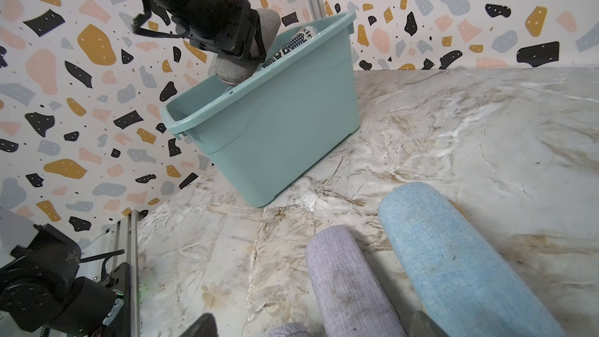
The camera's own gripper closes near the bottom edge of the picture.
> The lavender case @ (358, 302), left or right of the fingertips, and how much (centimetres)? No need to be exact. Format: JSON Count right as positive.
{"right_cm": 4}
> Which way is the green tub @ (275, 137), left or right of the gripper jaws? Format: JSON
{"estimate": "left"}
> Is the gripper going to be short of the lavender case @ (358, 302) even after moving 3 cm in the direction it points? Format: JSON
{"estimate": true}
